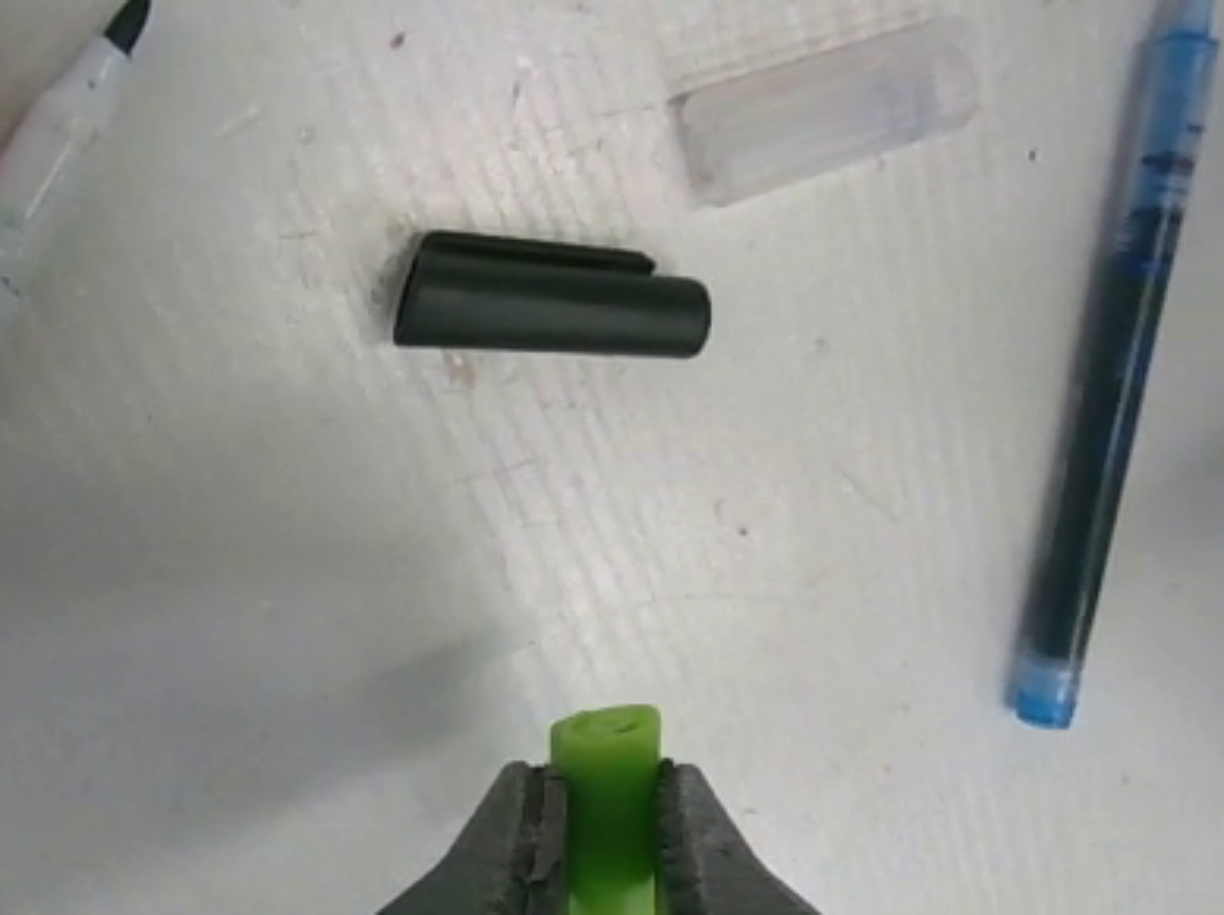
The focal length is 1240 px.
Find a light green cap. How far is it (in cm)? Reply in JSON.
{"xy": [615, 787], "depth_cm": 13.8}
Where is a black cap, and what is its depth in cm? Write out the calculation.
Position in the image: (552, 293)
Endpoints: (405, 288), (710, 302)
Apparent size = √((710 − 405)² + (302 − 288)²) = 305 px
Physical size ≈ 4.1 cm
Depth = focal length × physical size / apparent size = 1240 × 4.1 / 305 = 16.7 cm
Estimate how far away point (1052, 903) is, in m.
0.235
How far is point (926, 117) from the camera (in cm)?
17.7
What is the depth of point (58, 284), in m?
0.145
